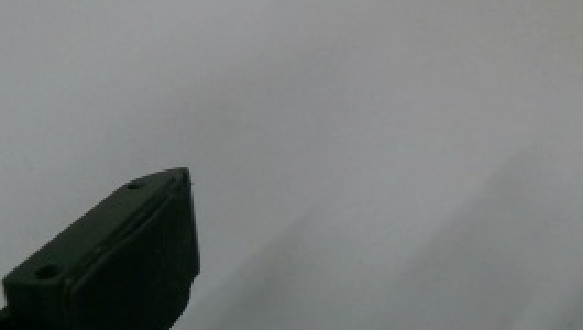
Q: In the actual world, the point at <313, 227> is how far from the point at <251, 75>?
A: ~0.056 m.
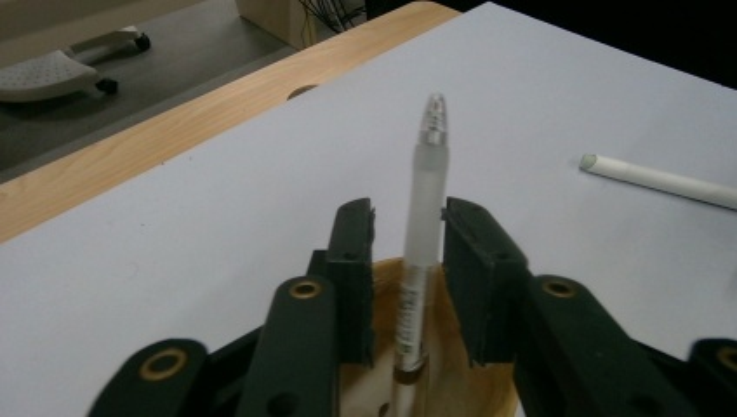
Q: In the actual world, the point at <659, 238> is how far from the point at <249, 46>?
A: ~1.797 m.
